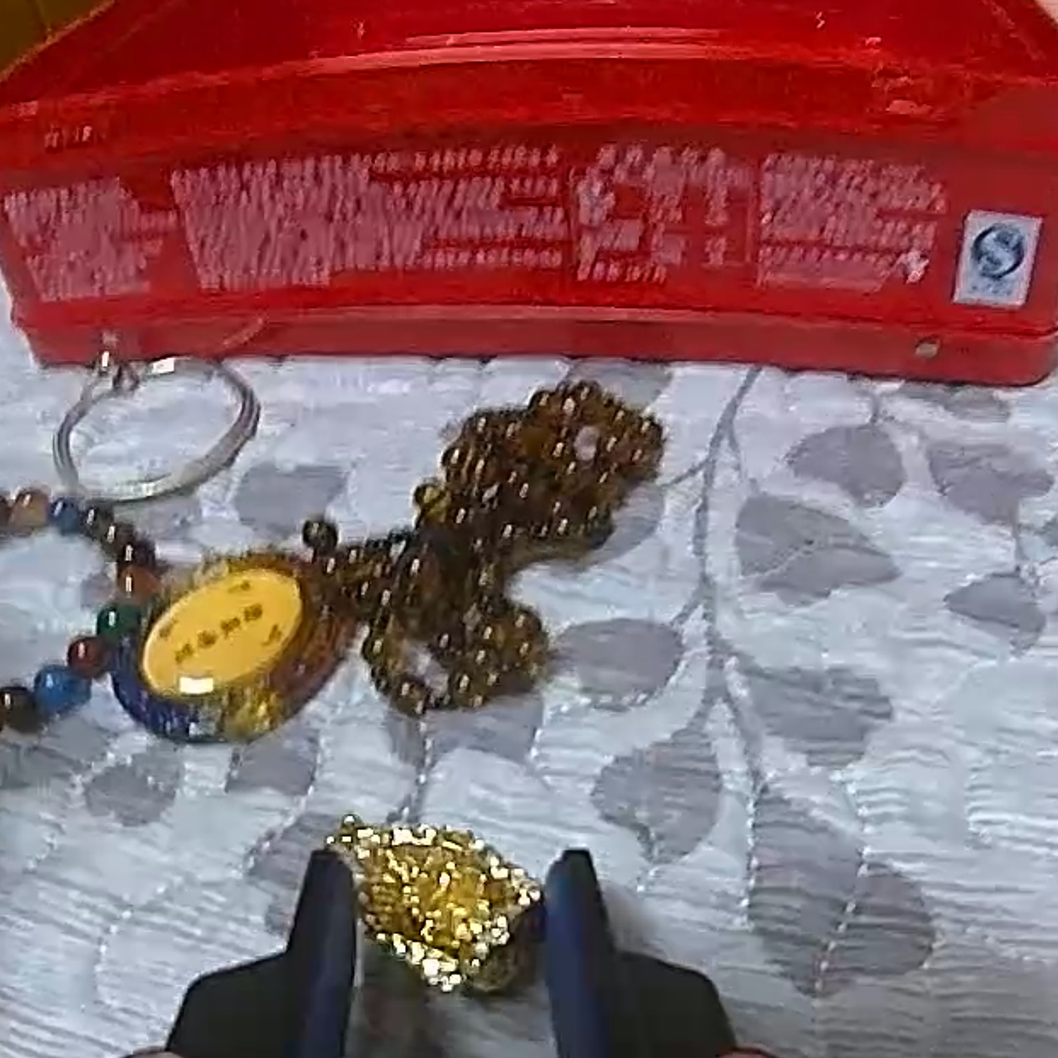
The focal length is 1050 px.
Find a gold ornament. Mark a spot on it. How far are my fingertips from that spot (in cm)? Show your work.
Where the fingertips would meet: at (459, 922), depth: about 12.9 cm
Gold ornament: at (442, 902), depth: about 12.3 cm
Ahead = object depth - fingertip depth = 12.3 - 12.9 = -0.6 cm
Right of the fingertips: about -0.2 cm
Down from the fingertips: about -0.4 cm
Distance = sqrt(ahead^2 + right^2 + down^2) = sqrt((-0.6)^2 + (-0.2)^2 + (-0.4)^2) = 0.7 cm
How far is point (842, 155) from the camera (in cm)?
16.6
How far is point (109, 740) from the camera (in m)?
0.16
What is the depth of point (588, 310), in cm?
20.2
